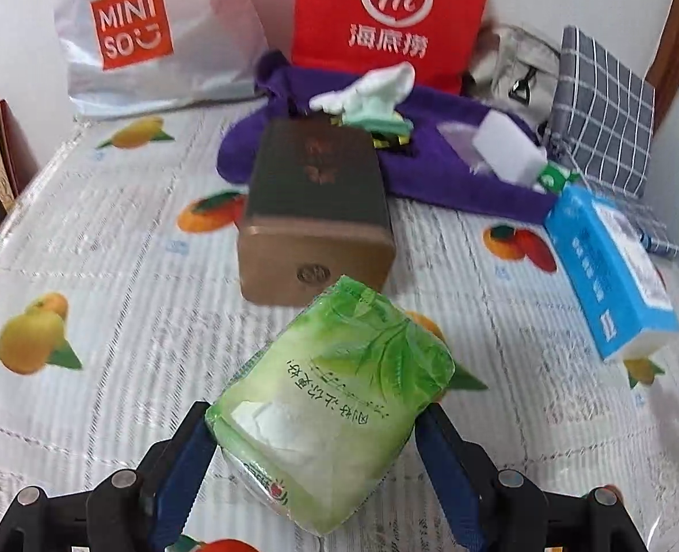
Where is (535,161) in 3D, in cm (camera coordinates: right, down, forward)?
(19.2, -11.7, 29.6)

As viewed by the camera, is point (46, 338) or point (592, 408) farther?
point (592, 408)

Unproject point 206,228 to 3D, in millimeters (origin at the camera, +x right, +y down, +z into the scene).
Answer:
(-96, -36, 243)

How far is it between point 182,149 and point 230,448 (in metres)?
0.296

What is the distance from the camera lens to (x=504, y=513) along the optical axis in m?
0.061

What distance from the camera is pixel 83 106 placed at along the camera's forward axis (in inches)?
12.55

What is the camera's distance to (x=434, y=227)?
282 mm

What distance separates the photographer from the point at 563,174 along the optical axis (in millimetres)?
330

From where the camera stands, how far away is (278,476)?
0.088 m

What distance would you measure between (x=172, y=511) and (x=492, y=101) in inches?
21.71

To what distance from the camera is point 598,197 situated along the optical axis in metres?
0.277

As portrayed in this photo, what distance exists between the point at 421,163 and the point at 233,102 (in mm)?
245

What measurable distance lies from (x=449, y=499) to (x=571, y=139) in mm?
492

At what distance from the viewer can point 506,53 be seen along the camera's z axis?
0.383 meters

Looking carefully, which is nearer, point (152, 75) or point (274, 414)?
point (274, 414)

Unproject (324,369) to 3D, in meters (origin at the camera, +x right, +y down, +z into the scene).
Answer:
(-0.005, 0.029, 0.106)

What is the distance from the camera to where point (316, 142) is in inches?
8.61

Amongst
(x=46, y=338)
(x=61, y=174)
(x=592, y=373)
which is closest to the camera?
(x=46, y=338)

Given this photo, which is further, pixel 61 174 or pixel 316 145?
pixel 61 174

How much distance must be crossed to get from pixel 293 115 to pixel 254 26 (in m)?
0.150

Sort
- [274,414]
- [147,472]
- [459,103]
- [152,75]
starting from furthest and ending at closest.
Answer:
1. [459,103]
2. [152,75]
3. [274,414]
4. [147,472]

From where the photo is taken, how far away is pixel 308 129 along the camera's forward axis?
0.753 feet

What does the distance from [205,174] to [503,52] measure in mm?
424
